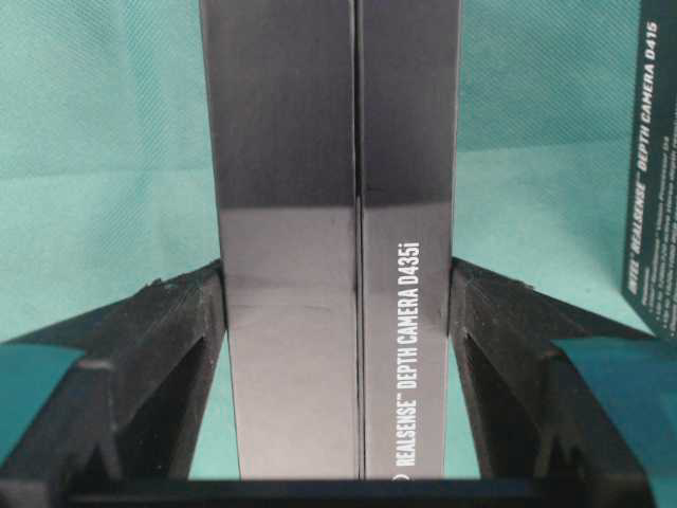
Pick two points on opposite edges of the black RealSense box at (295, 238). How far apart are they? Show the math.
True span: about 2.8 cm
Edges: (221, 240), (355, 237)
Apparent span = sqrt((355 - 221)^2 + (240 - 237)^2) = 134 px
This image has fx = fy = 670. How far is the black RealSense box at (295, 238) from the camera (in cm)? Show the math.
Depth = focal length * true span / apparent span = 670 * 2.8 / 134 = 14.0 cm
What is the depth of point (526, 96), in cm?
24.4
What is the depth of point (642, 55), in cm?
23.6
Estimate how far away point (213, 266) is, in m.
0.158
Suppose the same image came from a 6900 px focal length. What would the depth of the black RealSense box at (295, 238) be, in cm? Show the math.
Depth = focal length * true span / apparent span = 6900 * 2.8 / 134 = 144.2 cm
